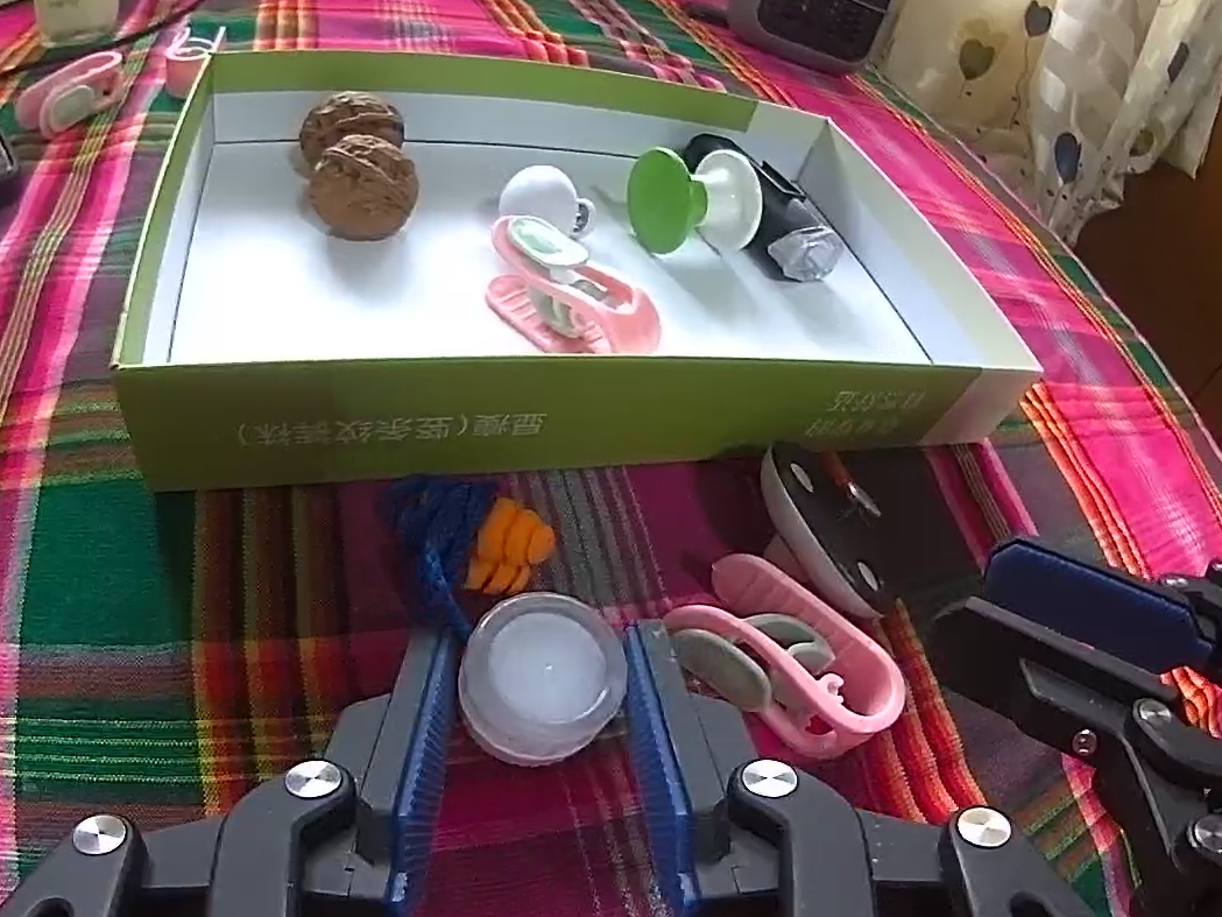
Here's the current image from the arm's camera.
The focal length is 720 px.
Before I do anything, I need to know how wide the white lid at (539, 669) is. 2.9 centimetres
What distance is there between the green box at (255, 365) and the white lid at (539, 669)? 6.9 centimetres
